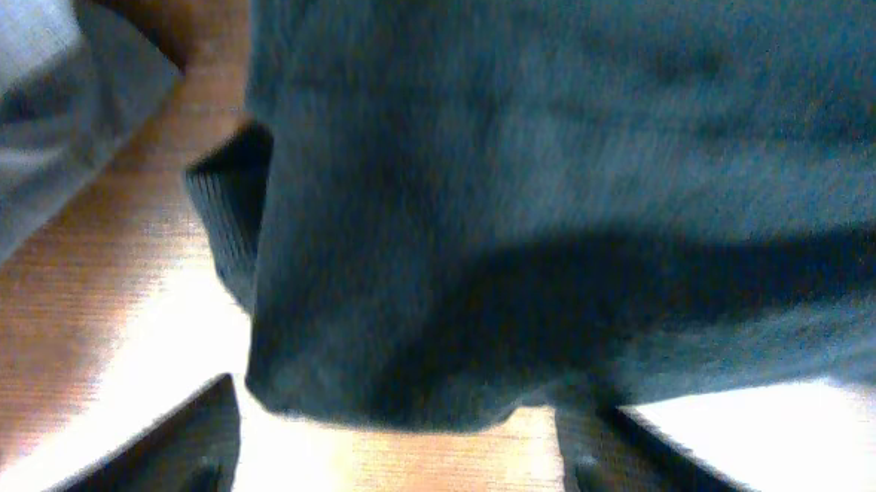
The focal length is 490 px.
measured fingertip distance to the grey garment located at 11,162 (centimeters): 7
end effector centering move for the dark cloth located at 556,149 (centimeters; count right and down as positive): [3, -5]
